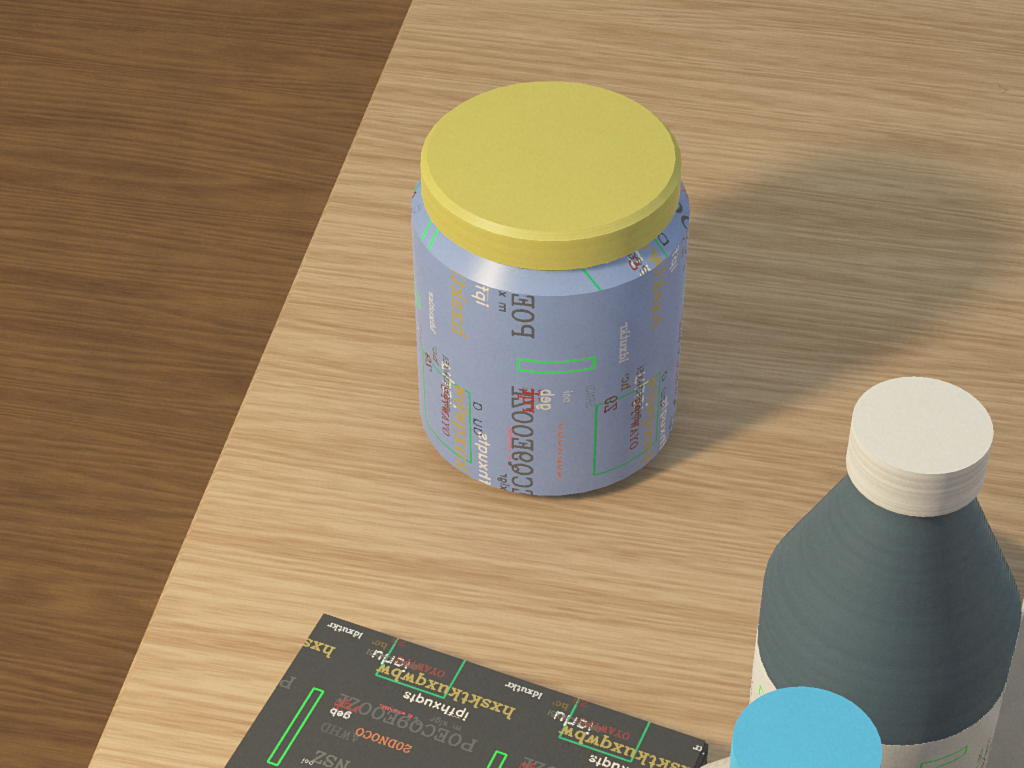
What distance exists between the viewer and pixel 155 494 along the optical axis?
1765mm

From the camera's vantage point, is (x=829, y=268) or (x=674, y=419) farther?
(x=829, y=268)

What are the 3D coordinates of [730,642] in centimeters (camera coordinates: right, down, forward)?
(6.6, 7.9, 64.9)

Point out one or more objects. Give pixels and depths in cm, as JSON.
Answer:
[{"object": "jar", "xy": [549, 286], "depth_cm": 62.8}]

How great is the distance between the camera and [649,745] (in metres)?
0.60

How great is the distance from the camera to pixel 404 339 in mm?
750

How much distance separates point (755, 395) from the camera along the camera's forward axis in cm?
72.9

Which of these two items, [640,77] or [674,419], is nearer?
[674,419]

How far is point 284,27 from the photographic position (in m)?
2.27

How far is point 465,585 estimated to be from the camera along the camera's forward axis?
2.185 feet

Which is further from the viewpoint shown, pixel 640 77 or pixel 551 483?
pixel 640 77

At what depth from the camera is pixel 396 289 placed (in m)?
0.77

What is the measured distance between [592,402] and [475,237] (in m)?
0.07

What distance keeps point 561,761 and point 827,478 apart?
0.16m

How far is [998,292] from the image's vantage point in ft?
2.52

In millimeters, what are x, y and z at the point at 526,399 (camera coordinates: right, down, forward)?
(4, 5, 658)

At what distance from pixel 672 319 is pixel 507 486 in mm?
77

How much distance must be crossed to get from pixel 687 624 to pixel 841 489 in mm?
186
